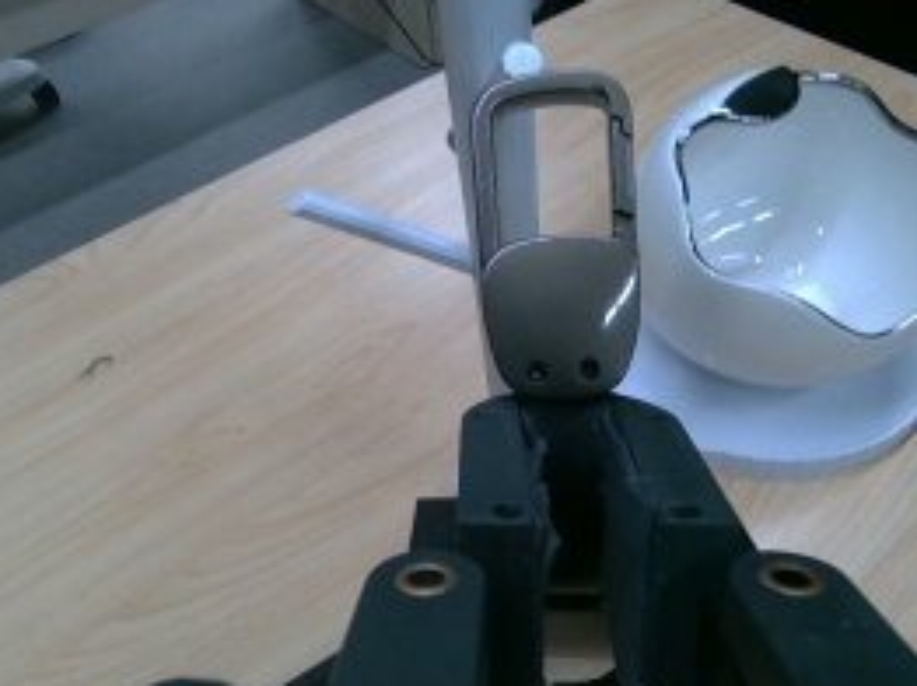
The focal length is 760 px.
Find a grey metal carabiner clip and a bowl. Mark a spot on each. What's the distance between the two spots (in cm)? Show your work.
Grey metal carabiner clip: at (554, 281), depth ≈ 11.1 cm
Bowl: at (799, 197), depth ≈ 35.1 cm
Gap across the image ≈ 15.8 cm
Depth gap = 35.1 - 11.1 = 24.0 cm
Distance = √(gap across the image² + depth gap²) = √(15.8² + 24.0²) = 28.7 cm
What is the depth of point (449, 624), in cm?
6.8
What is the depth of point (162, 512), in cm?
33.2
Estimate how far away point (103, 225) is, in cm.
139.4
